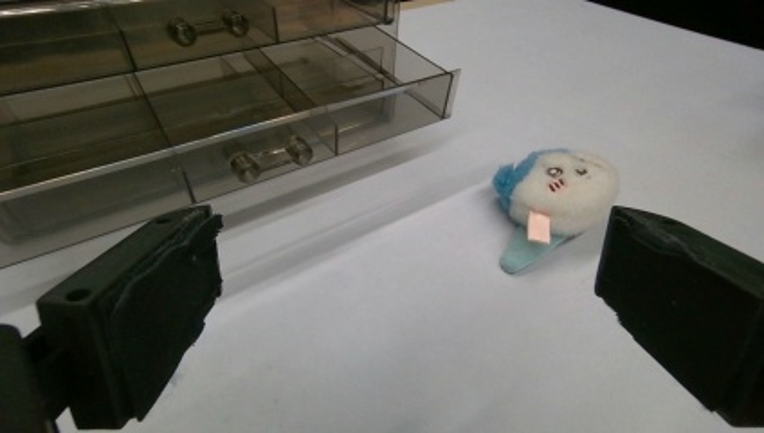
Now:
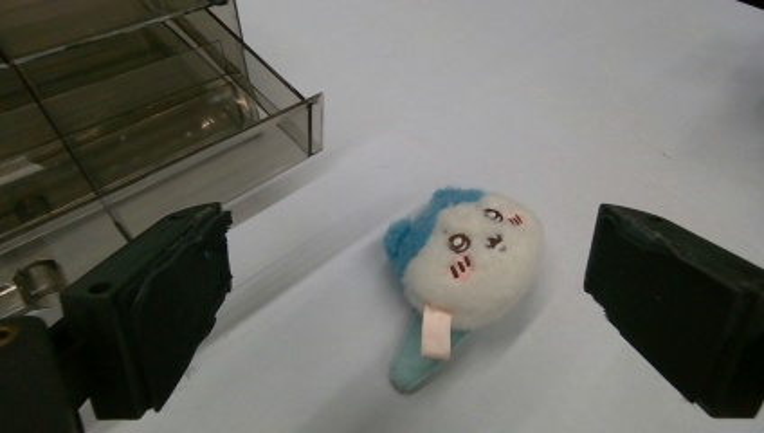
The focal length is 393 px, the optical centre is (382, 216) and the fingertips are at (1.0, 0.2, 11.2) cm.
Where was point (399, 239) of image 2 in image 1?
[507, 173]
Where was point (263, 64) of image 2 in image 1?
[412, 50]
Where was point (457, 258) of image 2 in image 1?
[554, 180]
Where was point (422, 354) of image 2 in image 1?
[528, 240]
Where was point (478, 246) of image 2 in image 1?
[569, 174]
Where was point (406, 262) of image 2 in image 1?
[513, 186]
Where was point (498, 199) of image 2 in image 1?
[582, 153]
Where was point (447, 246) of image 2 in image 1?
[546, 173]
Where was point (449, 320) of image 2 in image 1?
[548, 221]
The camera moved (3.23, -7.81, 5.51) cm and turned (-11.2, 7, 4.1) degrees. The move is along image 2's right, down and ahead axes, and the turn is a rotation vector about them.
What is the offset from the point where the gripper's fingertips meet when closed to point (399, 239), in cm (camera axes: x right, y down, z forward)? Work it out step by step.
Match in image 1: (507, 173)
Lens distortion: small
Without the rotation = (507, 173) rotated by (11.2, -7, -4.1) degrees = (454, 88)
Parallax in y = 88 - 239 = -151 px
Pixels from centre = 88 - 216 = -128 px
Depth = (focal length * move down - pixels from centre * move ahead) / parallax = (393 * (-7.81) - (-128) * 5.51) / (-151) = (-3069.33 - (-705.28)) / (-151) = -2364.05 / (-151) = 15.7 cm
Right of the camera = (x - centre x) * depth / focal length = (399 - 382) * 15.7 / 393 = 0.7 cm
Down from the camera = (y - centre y) * depth / focal length = (239 - 216) * 15.7 / 393 = 0.9 cm
Offset = (right, down, depth) - fingertips = (0.7, 0.9, 15.7) - (1.0, 0.2, 11.2) = (-0.3, 0.7, 4.5) cm
Would the fingertips close on that exact spot? no
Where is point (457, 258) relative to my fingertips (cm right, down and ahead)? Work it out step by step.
Match in image 1: (554, 180)
Lens distortion: small
Without the rotation = (554, 180) rotated by (11.2, -7, -4.1) degrees = (499, 93)
Parallax in y = 93 - 258 = -165 px
Pixels from centre = 93 - 216 = -123 px
Depth = (focal length * move down - pixels from centre * move ahead) / parallax = (393 * (-7.81) - (-123) * 5.51) / (-165) = (-3069.33 - (-677.73)) / (-165) = -2391.6 / (-165) = 14.5 cm
Right of the camera = (x - centre x) * depth / focal length = (457 - 382) * 14.5 / 393 = 2.8 cm
Down from the camera = (y - centre y) * depth / focal length = (258 - 216) * 14.5 / 393 = 1.5 cm
Offset = (right, down, depth) - fingertips = (2.8, 1.5, 14.5) - (1.0, 0.2, 11.2) = (1.8, 1.3, 3.3) cm
Would the fingertips close on that exact spot? no
